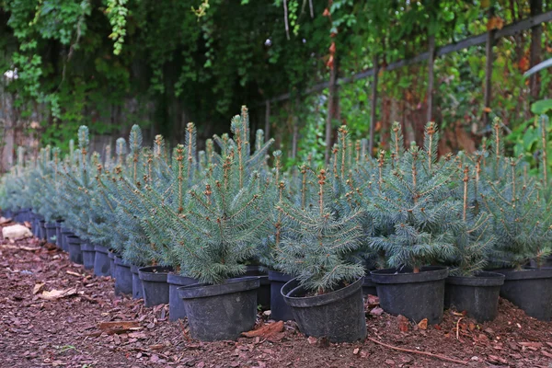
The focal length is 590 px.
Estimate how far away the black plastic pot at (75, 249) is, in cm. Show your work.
Edge pixels: (73, 234), (77, 263)
Real size ≈ 23.9 cm
Size in pixels = sqrt((77 - 73)^2 + (263 - 234)^2) = 29 px
Depth = focal length * real size / size in pixels = 590 * 23.9 / 29 = 486.2 cm
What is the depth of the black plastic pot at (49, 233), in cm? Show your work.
Edge pixels: (50, 222), (50, 243)
Real size ≈ 20.0 cm
Size in pixels = 243 - 222 = 21 px
Depth = focal length * real size / size in pixels = 590 * 20.0 / 21 = 561.9 cm
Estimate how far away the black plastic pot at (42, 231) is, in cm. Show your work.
Edge pixels: (42, 219), (42, 240)
Real size ≈ 20.7 cm
Size in pixels = 240 - 219 = 21 px
Depth = focal length * real size / size in pixels = 590 * 20.7 / 21 = 581.6 cm
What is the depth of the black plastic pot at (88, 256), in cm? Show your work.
Edge pixels: (86, 240), (90, 269)
Real size ≈ 22.3 cm
Size in pixels = sqrt((90 - 86)^2 + (269 - 240)^2) = 29 px
Depth = focal length * real size / size in pixels = 590 * 22.3 / 29 = 453.7 cm
